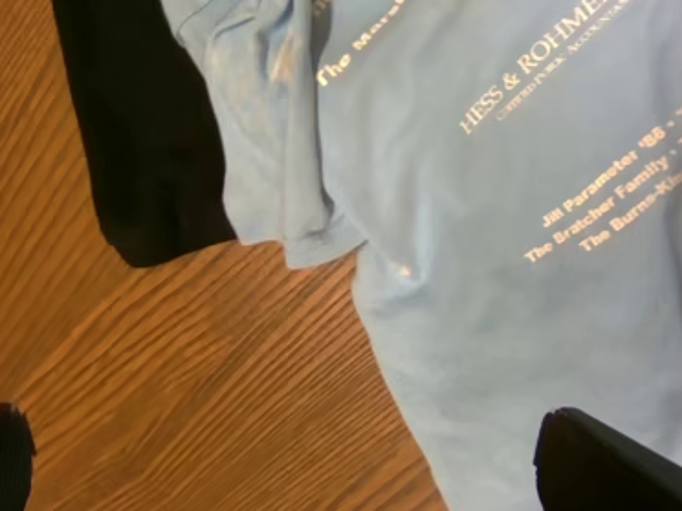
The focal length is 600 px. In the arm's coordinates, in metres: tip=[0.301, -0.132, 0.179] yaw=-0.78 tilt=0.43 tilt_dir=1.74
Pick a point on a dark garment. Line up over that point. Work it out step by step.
Dark garment: at (134, 79)
Spot straight below the gripper: (428, 232)
Offset right in the picture ≈ -0.149 m
Offset up in the picture ≈ 0.068 m
Picture right, in the arm's axes = (cos(yaw), sin(yaw)) = (cos(-0.78), sin(-0.78)) = (0.711, -0.703)
Picture up, in the arm's axes = (-sin(yaw), cos(yaw)) = (0.703, 0.711)
Move = offset right × picture right + offset up × picture up = -0.149 × (0.711, -0.703) + 0.068 × (0.703, 0.711) = (-0.058, 0.153) m
New position = tip + move = (0.301, -0.132) + (-0.058, 0.153) = (0.243, 0.021) m
Length of the move = √((-0.058)² + 0.153²) = 0.164 m
Lined up before moving (within 0.02 m)? 0.164 ≥ 0.02, so no
